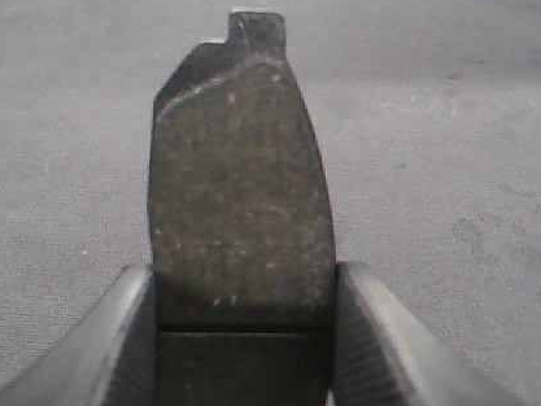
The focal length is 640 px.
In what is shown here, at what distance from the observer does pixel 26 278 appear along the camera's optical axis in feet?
1.48

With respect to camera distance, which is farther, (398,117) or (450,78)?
(450,78)

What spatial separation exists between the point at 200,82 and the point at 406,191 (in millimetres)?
399

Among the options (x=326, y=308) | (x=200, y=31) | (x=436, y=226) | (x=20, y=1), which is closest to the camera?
(x=326, y=308)

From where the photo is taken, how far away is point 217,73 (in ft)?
0.38

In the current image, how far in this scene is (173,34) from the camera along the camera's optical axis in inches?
28.59

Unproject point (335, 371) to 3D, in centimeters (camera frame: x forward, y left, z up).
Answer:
(11.9, -1.2, -3.0)

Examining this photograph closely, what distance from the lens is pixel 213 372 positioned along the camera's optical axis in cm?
12.7

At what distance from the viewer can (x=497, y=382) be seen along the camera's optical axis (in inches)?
14.71

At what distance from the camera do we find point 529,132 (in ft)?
1.78

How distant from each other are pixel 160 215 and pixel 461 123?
1.583 ft

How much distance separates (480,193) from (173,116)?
414mm

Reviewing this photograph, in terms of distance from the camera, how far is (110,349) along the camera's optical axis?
3.46 inches

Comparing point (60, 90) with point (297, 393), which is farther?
point (60, 90)

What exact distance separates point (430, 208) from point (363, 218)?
0.05 metres

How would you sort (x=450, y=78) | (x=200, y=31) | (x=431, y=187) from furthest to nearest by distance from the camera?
(x=200, y=31)
(x=450, y=78)
(x=431, y=187)

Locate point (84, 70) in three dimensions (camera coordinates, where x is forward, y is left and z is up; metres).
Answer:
(0.673, 0.199, 0.142)

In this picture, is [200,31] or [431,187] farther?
[200,31]

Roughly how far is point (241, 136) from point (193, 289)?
3.0 centimetres

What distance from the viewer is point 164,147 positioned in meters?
0.12

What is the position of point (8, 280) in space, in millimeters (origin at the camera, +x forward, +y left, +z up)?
(451, 184, -54)

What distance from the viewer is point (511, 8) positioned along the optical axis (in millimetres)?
719

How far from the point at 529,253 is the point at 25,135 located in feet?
1.43
